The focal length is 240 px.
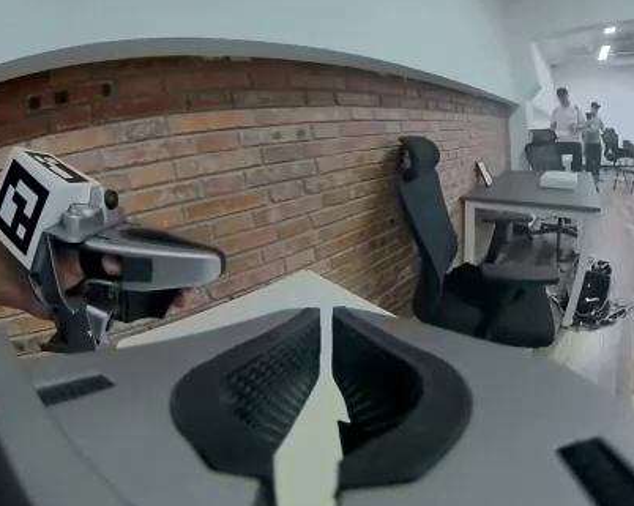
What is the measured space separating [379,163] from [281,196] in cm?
45.1

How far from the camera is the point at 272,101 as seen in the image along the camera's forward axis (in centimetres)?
60.5

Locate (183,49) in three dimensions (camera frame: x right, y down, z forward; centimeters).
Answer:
(-32.1, -44.9, 38.1)

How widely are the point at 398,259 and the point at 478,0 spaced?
2.02 meters

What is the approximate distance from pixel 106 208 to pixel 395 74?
1.06 meters

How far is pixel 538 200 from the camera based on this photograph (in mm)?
1006

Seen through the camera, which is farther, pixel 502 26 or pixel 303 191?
pixel 502 26

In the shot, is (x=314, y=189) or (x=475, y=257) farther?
(x=475, y=257)

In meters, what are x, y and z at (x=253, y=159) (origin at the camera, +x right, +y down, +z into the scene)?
(-0.186, -0.260, 0.634)

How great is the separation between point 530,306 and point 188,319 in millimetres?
1221

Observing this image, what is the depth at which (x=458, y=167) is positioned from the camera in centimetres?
127.9

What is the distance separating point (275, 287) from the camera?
755 millimetres

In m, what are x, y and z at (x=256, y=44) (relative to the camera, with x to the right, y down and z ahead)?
(-0.156, -0.495, 0.430)

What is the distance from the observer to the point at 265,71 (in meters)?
0.56

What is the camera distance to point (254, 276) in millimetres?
744

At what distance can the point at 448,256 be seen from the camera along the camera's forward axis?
1.01m

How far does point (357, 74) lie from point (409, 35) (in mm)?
286

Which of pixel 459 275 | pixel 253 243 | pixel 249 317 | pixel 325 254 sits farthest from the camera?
pixel 459 275

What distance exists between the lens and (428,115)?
3.329ft

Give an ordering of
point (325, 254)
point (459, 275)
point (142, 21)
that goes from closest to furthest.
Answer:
point (142, 21)
point (325, 254)
point (459, 275)

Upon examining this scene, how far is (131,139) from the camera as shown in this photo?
45.3 cm

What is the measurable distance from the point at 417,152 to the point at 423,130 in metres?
0.40
